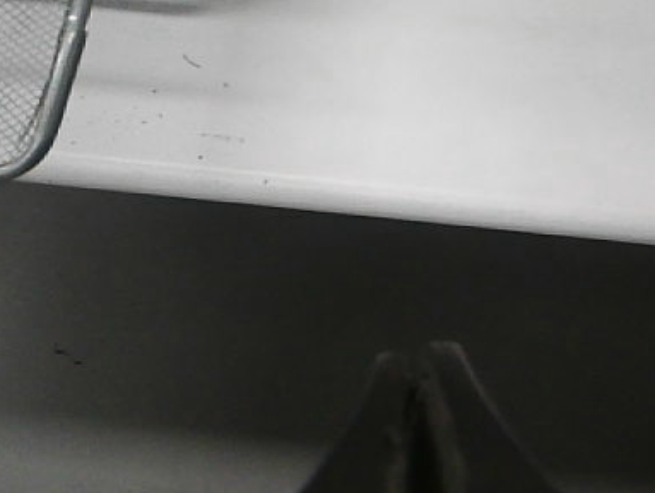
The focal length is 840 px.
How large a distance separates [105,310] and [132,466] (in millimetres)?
204

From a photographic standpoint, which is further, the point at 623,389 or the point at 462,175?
the point at 623,389

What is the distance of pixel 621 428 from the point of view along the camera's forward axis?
3.398 ft

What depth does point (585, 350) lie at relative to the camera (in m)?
1.067

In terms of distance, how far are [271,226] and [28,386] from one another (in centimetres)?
36.7

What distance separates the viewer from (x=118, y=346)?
1.150 m

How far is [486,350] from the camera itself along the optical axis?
108.5cm

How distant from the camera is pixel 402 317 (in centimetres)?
110.9

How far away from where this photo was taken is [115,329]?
3.792 ft

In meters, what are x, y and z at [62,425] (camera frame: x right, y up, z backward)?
(-0.331, -0.223, -1.129)

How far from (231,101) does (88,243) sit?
846 millimetres

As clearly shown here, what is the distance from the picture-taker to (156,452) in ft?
3.624

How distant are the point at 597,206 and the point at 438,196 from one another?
7.0 centimetres

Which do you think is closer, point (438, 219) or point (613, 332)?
point (438, 219)

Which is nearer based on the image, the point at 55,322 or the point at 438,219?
the point at 438,219

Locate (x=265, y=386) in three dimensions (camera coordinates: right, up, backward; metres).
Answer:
(-0.077, -0.178, -1.111)

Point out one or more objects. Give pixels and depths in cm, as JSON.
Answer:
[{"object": "white table", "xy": [587, 17], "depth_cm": 38.8}]

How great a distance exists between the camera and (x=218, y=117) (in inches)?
15.45
